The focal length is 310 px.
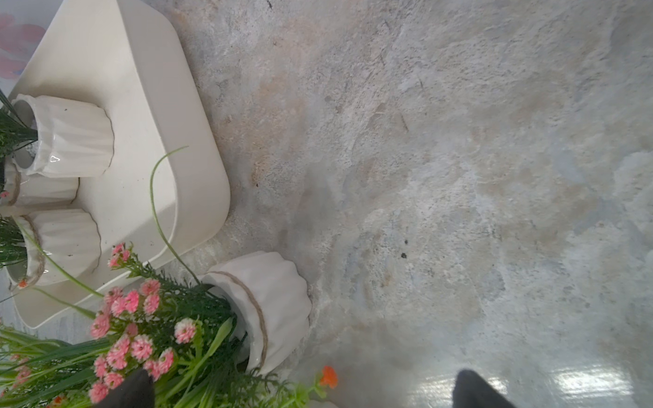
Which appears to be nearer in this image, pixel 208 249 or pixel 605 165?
pixel 605 165

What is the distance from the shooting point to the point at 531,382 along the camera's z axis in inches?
8.85

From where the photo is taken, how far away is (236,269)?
0.25m

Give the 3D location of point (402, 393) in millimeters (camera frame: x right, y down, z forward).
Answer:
(62, 146, 263)

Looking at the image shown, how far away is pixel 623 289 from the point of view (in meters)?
0.20

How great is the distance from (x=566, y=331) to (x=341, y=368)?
17.2 cm

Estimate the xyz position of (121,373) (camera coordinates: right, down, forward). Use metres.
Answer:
(-0.111, 0.085, 0.163)

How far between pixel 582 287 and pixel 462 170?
0.10 meters

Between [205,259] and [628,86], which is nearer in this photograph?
[628,86]

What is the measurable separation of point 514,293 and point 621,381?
2.82 inches

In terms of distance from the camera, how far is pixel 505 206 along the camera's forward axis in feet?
0.74

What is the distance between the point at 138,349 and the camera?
0.16 metres

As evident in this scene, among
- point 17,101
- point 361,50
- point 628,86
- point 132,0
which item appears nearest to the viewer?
point 628,86

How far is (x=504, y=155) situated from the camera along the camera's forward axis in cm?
22.4

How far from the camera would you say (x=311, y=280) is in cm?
29.5

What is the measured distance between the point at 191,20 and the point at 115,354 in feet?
1.05

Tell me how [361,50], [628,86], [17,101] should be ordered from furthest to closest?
[17,101]
[361,50]
[628,86]

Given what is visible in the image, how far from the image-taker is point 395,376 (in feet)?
0.87

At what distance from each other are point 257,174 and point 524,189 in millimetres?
225

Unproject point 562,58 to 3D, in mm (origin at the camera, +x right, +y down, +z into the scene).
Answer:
(148, -85, 209)

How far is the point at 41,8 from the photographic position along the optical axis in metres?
0.38

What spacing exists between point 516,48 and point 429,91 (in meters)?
0.06

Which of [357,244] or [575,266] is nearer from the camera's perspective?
[575,266]
